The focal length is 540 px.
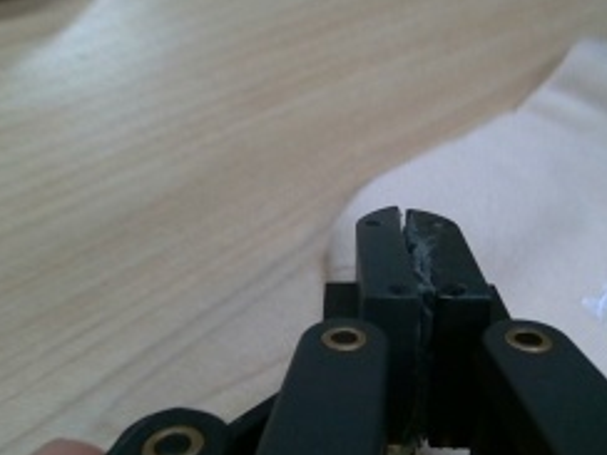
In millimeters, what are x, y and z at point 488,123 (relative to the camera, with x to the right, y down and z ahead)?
(57, -32, 162)

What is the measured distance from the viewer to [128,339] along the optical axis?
113 millimetres

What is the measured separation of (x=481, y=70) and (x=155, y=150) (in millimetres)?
107

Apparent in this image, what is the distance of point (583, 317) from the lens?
0.13m

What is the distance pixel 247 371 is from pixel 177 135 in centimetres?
6.6

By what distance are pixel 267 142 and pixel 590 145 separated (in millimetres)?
98

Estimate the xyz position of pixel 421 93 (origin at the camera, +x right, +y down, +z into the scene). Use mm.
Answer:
(37, -42, 166)

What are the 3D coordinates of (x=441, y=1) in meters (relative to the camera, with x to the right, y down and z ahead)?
(0.050, -0.082, 0.195)

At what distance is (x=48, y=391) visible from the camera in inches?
4.15

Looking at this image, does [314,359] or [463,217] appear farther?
[463,217]

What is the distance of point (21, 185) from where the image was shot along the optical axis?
13.1 centimetres

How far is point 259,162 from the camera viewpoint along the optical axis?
143 mm

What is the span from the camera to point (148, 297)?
11.8cm

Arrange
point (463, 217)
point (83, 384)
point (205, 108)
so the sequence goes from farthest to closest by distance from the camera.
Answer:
point (205, 108), point (463, 217), point (83, 384)

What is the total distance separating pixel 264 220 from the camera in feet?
0.44

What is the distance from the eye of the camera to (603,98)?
0.17m

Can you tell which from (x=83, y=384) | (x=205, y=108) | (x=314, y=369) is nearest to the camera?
(x=314, y=369)

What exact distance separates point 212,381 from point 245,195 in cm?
4.8

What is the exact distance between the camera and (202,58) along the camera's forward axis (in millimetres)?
162

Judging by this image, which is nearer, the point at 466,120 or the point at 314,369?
the point at 314,369

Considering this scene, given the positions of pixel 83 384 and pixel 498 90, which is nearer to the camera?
pixel 83 384

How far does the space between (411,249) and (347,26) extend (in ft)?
0.37

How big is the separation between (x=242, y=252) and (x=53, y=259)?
0.04m
